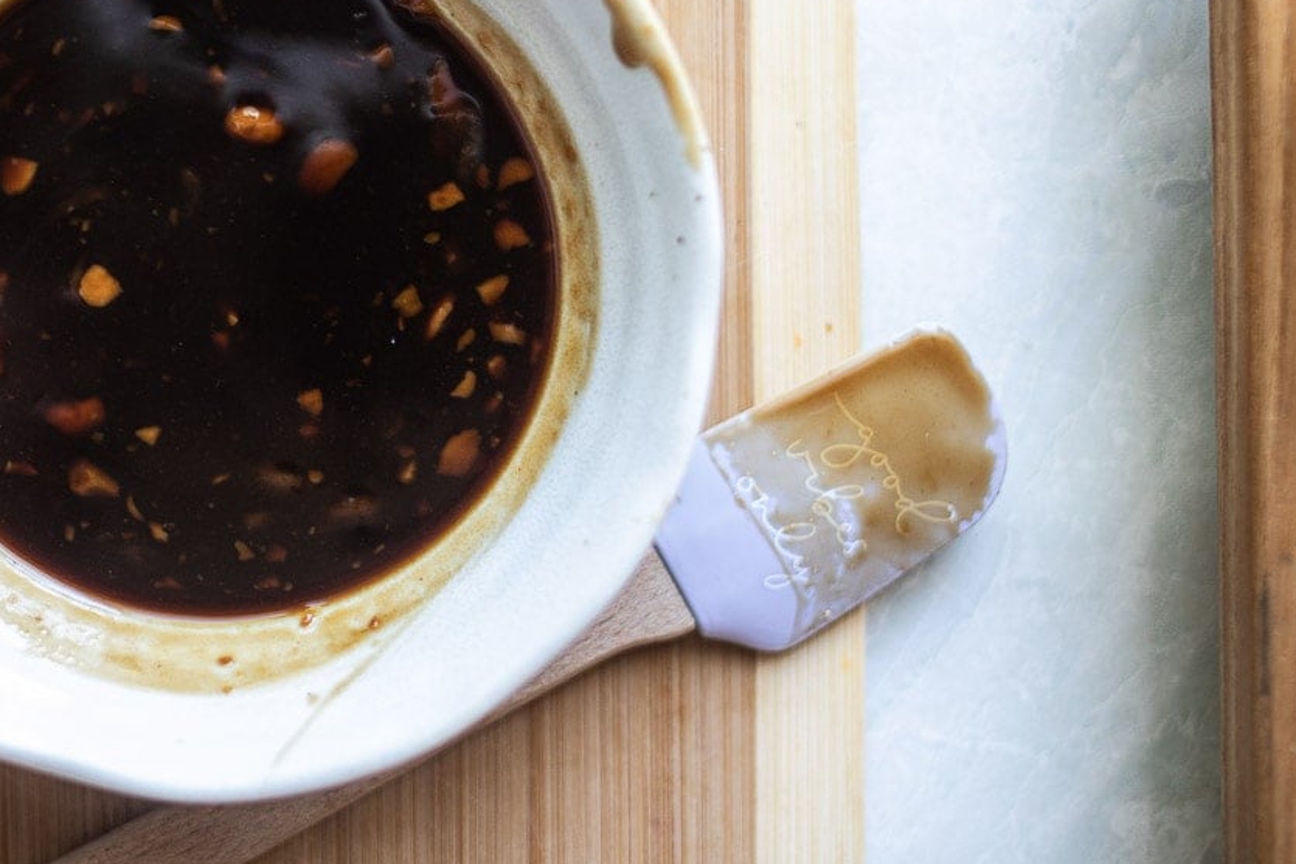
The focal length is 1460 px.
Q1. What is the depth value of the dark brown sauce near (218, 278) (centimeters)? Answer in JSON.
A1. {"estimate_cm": 24.8}

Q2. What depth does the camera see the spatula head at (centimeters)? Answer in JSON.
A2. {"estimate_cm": 24.7}

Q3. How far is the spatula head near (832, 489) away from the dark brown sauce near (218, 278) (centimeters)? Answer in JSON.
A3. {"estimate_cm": 11.1}

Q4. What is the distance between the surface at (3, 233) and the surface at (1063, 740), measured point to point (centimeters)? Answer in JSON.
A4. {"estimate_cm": 20.7}

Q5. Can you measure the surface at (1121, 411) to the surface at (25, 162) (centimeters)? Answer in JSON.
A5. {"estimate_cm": 19.7}

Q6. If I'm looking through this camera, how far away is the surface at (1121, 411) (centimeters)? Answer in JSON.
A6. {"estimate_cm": 25.9}

